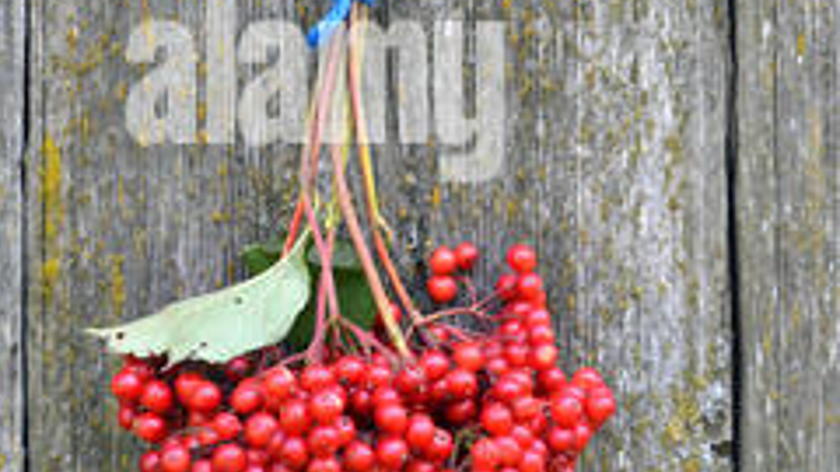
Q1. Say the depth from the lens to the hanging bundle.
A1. 22.0 inches.

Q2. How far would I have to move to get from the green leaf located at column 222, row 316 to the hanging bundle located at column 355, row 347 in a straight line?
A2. 1.8 inches.

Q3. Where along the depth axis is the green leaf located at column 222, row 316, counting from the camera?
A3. 21.2 inches.

